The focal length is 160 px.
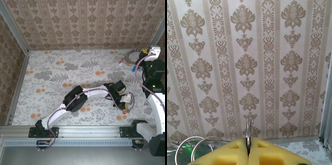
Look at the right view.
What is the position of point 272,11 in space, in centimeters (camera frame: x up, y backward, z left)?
(19.4, -44.2, -6.3)

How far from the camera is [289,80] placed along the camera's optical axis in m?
0.53

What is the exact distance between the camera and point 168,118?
568 millimetres

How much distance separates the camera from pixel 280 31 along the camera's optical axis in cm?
46.5

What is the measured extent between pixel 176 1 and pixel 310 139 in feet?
2.09

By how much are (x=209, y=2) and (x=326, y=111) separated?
20.50 inches

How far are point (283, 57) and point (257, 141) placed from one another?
439 millimetres

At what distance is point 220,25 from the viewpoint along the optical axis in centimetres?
45.1

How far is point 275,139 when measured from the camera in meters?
0.61

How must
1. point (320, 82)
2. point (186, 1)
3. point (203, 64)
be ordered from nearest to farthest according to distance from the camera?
1. point (186, 1)
2. point (203, 64)
3. point (320, 82)

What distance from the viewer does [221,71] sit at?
0.51 metres

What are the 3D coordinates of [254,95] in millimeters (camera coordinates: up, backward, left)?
(-46, -547, -15)

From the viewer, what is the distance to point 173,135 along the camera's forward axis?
1.968 ft

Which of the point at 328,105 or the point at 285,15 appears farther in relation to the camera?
the point at 328,105

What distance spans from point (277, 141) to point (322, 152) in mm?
154

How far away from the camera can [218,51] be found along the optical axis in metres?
0.48

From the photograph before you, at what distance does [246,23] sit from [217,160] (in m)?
0.43

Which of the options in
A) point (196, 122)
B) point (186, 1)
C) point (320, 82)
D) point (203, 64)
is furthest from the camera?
point (196, 122)

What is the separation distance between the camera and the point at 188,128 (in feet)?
1.93

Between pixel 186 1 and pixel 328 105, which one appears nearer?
pixel 186 1

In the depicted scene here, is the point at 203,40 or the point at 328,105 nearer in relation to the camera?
the point at 203,40

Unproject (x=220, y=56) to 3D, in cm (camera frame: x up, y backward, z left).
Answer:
(7.8, -48.7, 9.0)
